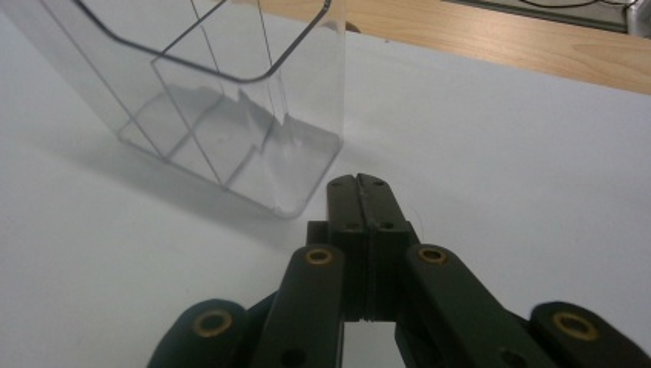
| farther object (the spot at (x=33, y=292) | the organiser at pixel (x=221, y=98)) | The spot at (x=33, y=292). |
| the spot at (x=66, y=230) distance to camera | 17.0 centimetres. |
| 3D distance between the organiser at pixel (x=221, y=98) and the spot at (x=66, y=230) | 12.6 centimetres. |
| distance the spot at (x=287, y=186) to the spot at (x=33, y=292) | 12.8 centimetres. |
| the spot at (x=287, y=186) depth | 15.7 centimetres. |
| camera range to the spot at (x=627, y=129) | 18.5 centimetres. |
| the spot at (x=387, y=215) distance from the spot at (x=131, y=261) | 13.5 centimetres. |
